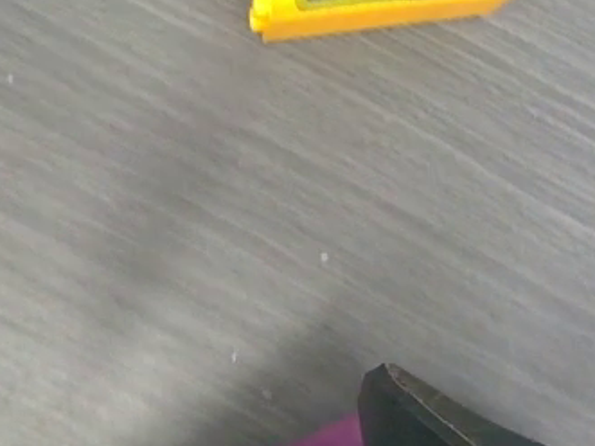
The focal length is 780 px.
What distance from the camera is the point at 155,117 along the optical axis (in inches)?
13.05

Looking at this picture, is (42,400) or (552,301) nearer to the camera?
(42,400)

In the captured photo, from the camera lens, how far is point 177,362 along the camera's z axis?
12.97 inches

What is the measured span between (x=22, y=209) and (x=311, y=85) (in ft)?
0.441

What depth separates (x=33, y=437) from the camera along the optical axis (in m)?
0.319

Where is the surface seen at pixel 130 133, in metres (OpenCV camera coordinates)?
(-0.072, -0.038, 0.330)

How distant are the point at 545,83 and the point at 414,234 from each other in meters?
0.085

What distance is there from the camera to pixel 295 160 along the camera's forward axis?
339 mm

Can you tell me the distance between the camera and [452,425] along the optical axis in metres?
0.111

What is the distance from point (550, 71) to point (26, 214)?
232mm

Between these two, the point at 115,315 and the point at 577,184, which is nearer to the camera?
the point at 115,315

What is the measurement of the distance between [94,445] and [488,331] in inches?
6.98

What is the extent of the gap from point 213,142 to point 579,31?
162mm

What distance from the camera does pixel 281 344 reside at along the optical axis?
1.103ft

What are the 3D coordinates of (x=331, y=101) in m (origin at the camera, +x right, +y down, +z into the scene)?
(0.013, -0.051, 0.342)

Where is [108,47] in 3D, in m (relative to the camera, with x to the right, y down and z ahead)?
(-0.081, -0.075, 0.329)

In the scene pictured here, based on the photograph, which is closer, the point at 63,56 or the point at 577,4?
the point at 63,56

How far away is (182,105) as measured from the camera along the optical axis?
1.093 feet

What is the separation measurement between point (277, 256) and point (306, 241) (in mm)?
14

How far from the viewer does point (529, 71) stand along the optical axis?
0.355m

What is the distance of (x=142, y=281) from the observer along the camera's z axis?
1.078ft
